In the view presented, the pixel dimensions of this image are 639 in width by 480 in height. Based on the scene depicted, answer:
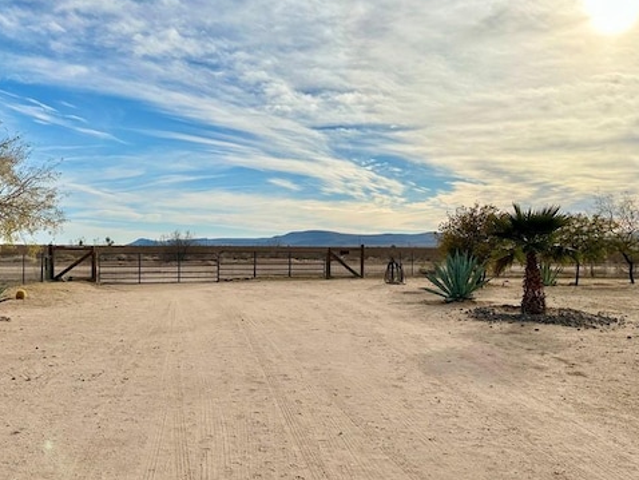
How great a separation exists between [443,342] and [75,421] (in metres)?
6.58

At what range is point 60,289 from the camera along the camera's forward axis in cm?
2321

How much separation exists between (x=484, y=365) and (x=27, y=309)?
13.6 metres

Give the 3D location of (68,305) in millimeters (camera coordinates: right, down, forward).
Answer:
(-7731, 2014, 18589)

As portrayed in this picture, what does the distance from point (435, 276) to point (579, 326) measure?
6.97 m

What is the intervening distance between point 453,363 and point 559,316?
217 inches

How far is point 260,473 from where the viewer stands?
4.93m

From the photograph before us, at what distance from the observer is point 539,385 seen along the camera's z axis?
25.4 ft

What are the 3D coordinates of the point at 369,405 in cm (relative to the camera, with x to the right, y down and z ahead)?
(59, 192, 690)

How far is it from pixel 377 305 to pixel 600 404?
34.2ft

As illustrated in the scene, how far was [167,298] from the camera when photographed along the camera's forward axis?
20599 mm

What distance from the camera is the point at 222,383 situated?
7.93 meters

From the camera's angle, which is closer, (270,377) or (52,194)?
(270,377)

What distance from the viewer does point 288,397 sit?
283 inches

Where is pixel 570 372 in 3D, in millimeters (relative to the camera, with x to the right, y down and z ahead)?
(3614, 1906, 8458)

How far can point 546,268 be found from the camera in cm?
2279

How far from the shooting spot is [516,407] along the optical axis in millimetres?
6795

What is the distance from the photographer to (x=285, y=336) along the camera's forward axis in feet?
38.2

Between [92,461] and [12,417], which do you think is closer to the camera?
[92,461]

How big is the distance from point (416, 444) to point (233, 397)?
2.51m

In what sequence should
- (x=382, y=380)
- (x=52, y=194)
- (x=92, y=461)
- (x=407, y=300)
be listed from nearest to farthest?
1. (x=92, y=461)
2. (x=382, y=380)
3. (x=407, y=300)
4. (x=52, y=194)

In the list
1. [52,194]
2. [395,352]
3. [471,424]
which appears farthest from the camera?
[52,194]

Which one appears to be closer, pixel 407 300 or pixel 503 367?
pixel 503 367
